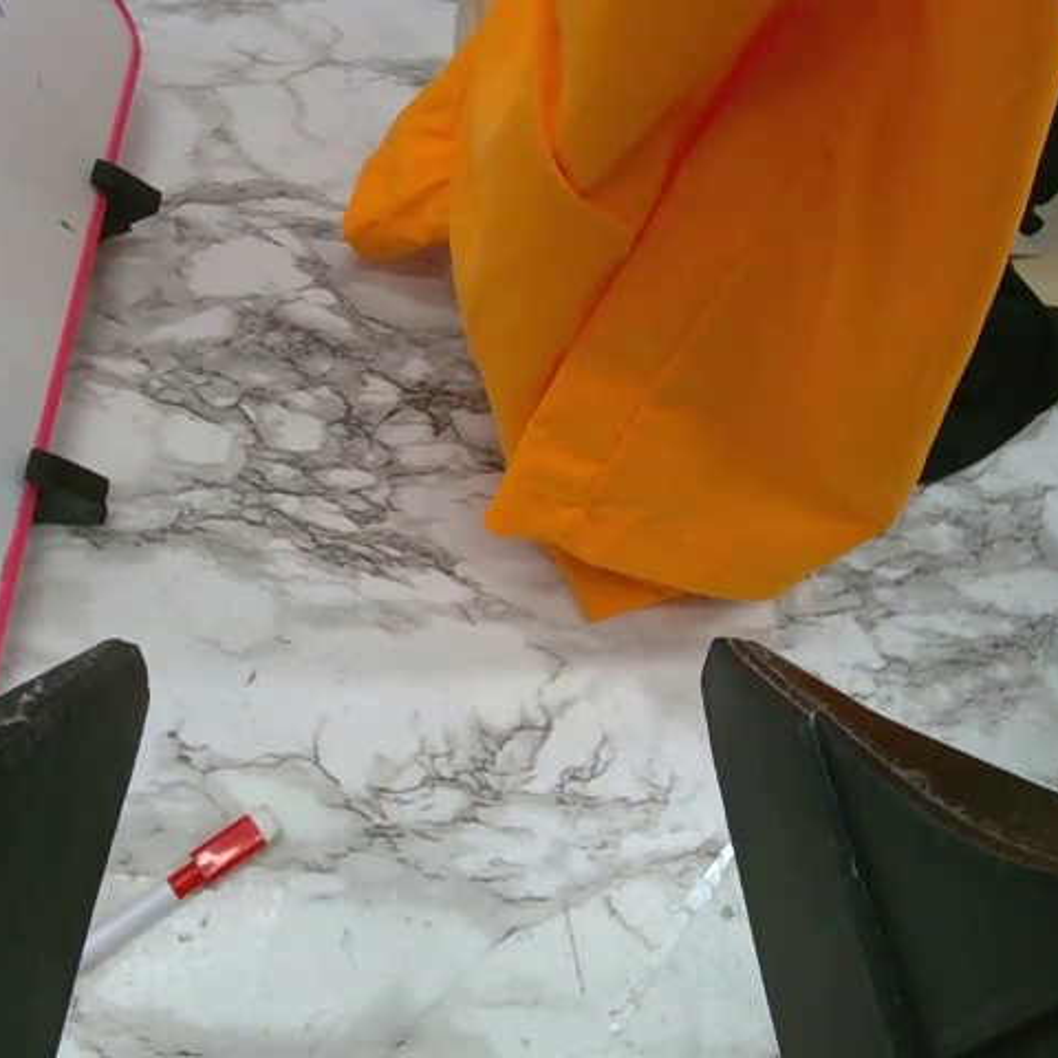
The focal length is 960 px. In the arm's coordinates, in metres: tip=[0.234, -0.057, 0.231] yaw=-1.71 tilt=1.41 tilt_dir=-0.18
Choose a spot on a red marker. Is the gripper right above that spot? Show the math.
Red marker: pixel (250, 832)
Where the gripper would land: (310, 908)
Gap right in the image ≈ -0.023 m
Gap up in the image ≈ 0.023 m
Image right, in the arm's axes = (cos(yaw), sin(yaw)) = (cos(-1.71), sin(-1.71)) = (-0.139, -0.990)
Image up, in the arm's axes = (-sin(yaw), cos(yaw)) = (0.990, -0.139)
Move = gap right · image right + gap up · image up = -0.023 · (-0.139, -0.990) + 0.023 · (0.990, -0.139) = (0.026, 0.020) m
Goal = tip + move = (0.234, -0.057) + (0.026, 0.020) = (0.260, -0.037) m
Distance to move = √(0.026² + 0.020²) = 0.033 m
Lined up (within 0.02 m)? 0.033 ≥ 0.02, so no
